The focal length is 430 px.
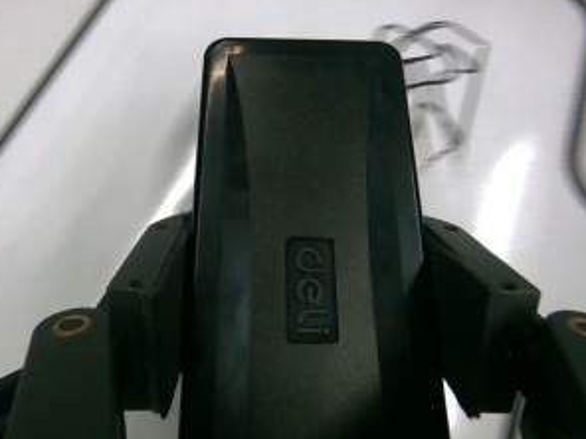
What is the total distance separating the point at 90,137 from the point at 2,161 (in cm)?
2.7

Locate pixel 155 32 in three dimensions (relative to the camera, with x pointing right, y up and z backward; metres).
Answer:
(-0.047, 0.063, -0.141)

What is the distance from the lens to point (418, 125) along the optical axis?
0.133 meters

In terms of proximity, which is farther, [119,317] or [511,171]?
[511,171]

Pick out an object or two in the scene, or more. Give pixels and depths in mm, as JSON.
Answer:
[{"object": "eraser", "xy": [309, 180], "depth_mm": 83}, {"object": "scribble", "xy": [438, 80], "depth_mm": 139}]

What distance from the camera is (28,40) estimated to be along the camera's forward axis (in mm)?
142

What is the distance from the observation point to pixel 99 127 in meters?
0.128

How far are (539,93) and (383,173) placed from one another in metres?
0.086

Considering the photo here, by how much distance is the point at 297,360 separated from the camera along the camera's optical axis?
0.234 feet

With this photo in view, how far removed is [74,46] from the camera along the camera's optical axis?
0.138 m

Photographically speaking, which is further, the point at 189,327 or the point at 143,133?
the point at 143,133

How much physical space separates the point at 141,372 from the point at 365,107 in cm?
6.6

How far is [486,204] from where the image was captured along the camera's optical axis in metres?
0.125

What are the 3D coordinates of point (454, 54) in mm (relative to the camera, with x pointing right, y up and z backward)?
(52, 54, -143)

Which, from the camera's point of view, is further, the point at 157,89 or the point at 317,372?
the point at 157,89

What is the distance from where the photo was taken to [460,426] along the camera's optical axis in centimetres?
9.7

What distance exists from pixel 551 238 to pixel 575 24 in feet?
0.262

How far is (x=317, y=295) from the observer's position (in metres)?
0.075
